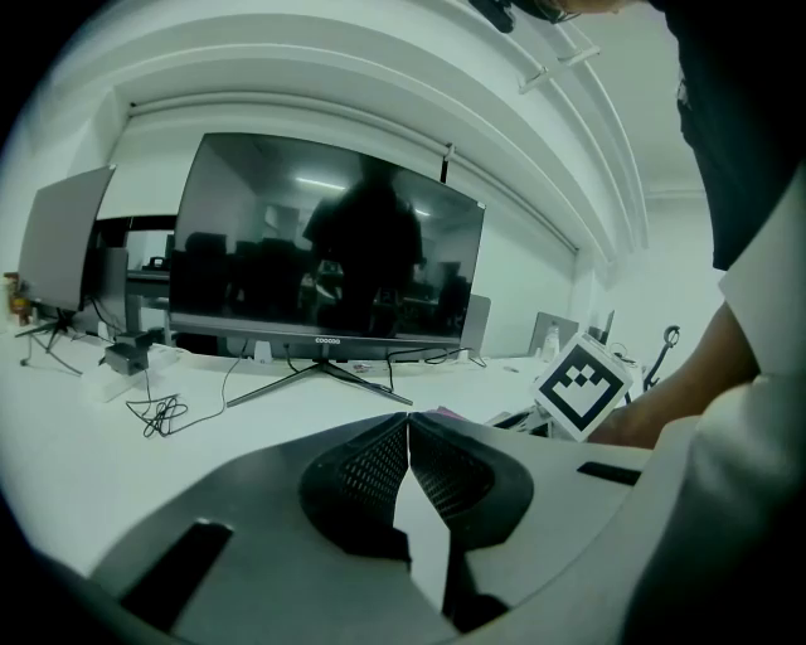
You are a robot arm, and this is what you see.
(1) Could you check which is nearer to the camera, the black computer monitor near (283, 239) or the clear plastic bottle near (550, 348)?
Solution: the black computer monitor
